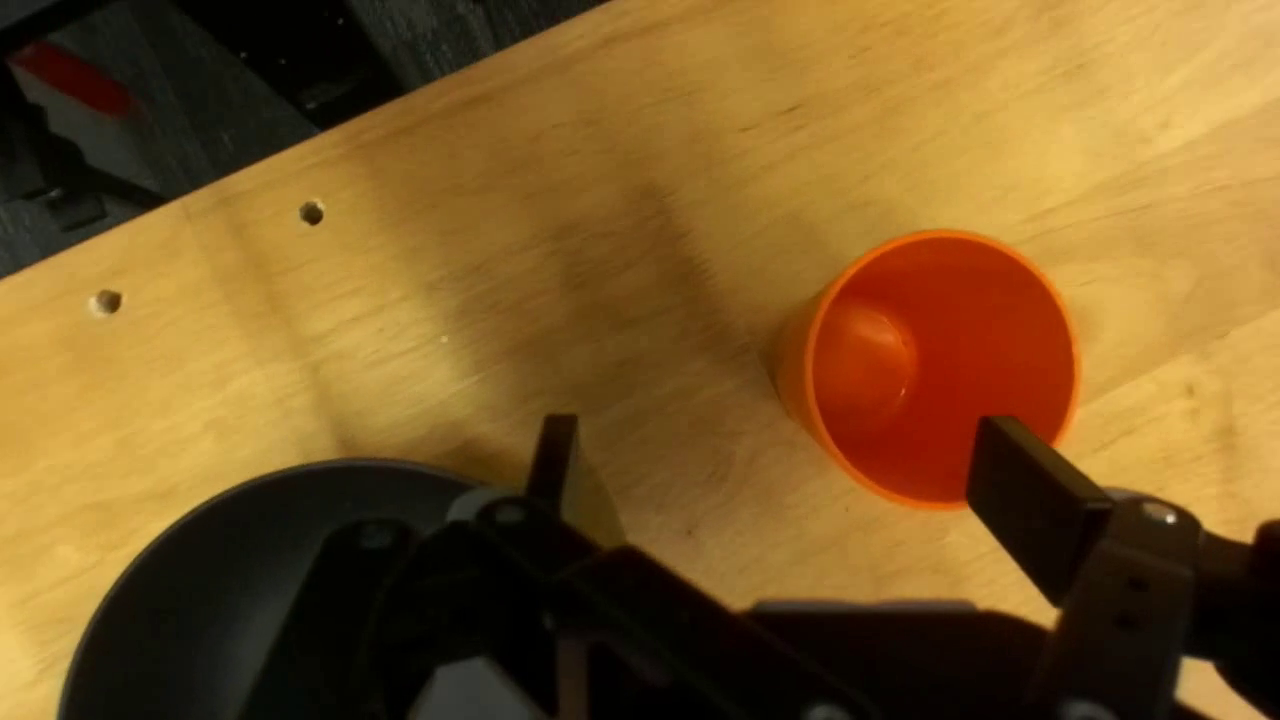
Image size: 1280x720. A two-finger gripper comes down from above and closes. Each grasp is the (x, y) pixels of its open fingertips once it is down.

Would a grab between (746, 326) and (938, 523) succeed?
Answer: Yes

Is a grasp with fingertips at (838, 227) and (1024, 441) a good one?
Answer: Yes

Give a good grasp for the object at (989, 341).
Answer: [[843, 249], [844, 490]]

